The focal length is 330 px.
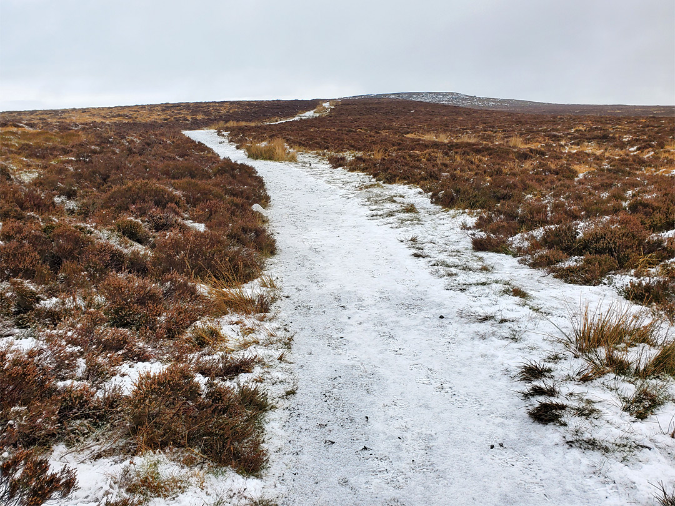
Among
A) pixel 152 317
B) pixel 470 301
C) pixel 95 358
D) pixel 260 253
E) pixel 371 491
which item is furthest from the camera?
pixel 260 253

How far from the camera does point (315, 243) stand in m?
7.11

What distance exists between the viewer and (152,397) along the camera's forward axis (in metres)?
2.58

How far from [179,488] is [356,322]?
2.57 metres

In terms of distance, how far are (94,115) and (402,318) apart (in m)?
54.6

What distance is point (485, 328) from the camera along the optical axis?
391cm

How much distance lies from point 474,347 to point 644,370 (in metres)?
1.39

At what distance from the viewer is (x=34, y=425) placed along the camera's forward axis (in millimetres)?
2133

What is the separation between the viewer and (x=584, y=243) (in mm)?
5703

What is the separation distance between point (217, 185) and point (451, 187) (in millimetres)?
7449

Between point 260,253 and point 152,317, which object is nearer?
point 152,317

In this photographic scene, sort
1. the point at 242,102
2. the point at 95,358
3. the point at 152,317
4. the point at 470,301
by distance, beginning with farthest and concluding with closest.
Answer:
the point at 242,102
the point at 470,301
the point at 152,317
the point at 95,358

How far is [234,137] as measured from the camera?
948 inches

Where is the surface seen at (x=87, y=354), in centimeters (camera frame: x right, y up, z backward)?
(-226, -92, -294)

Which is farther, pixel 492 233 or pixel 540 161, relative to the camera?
pixel 540 161

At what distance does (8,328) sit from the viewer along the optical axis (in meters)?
3.16

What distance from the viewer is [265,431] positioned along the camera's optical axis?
267 centimetres

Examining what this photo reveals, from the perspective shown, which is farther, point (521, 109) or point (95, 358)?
point (521, 109)

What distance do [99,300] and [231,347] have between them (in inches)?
66.7

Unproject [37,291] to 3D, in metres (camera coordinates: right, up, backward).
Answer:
(-3.38, -0.43, -3.67)

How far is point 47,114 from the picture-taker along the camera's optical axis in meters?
45.1

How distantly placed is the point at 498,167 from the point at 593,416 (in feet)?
40.5

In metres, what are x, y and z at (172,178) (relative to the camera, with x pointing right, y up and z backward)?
(-5.40, 2.45, -10.66)
